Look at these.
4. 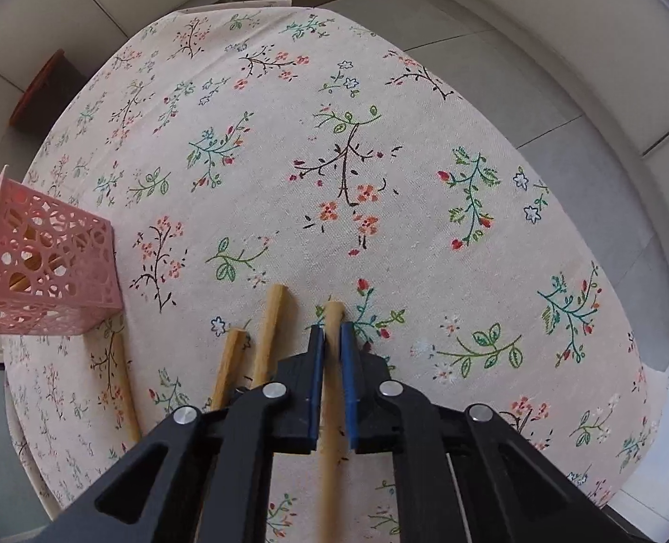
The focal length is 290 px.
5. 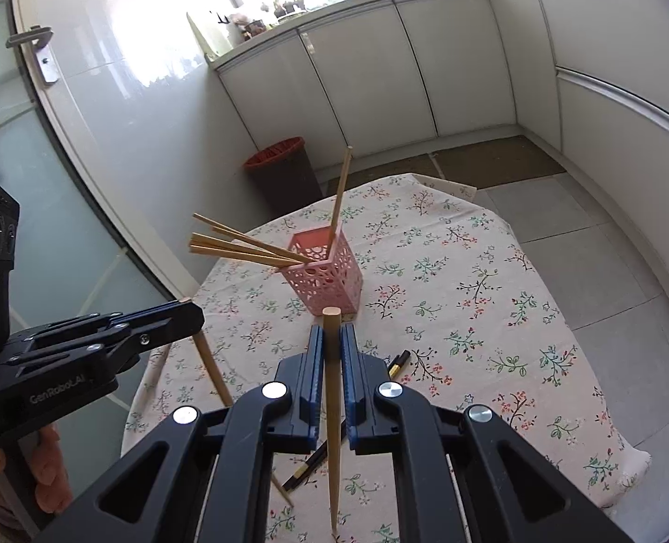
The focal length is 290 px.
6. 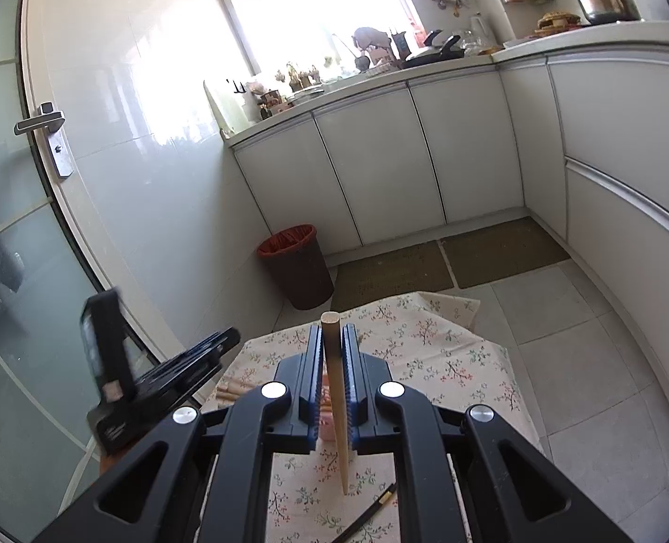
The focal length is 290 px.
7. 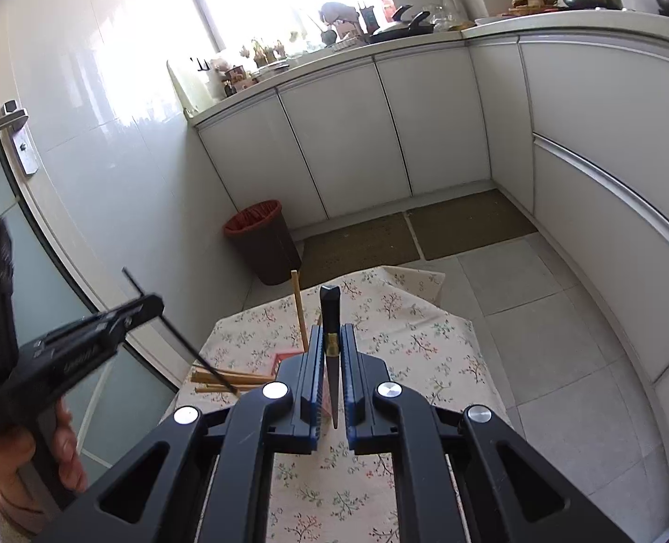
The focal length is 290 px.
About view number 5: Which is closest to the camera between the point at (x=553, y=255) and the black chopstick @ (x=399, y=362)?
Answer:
the black chopstick @ (x=399, y=362)
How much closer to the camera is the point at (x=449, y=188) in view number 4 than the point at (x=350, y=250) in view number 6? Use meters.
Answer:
1.255 meters
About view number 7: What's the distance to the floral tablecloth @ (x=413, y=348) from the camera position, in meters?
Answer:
0.478 meters
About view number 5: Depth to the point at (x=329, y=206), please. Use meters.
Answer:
0.591 meters
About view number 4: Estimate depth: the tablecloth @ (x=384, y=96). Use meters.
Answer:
0.141 meters
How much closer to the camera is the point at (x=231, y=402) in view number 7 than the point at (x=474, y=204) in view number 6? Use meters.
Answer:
0.655 meters
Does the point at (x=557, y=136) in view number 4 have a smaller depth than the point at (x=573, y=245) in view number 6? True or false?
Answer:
true
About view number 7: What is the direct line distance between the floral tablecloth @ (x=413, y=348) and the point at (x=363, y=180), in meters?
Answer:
0.911 meters
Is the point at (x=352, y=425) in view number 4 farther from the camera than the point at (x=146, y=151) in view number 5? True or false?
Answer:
false
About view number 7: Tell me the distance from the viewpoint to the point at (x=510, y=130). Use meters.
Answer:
0.812 meters
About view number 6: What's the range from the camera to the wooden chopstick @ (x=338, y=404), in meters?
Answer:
0.133 meters
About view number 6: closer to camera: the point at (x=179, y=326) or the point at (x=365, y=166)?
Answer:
the point at (x=179, y=326)
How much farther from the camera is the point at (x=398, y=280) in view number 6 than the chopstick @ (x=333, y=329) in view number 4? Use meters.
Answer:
1.042 meters
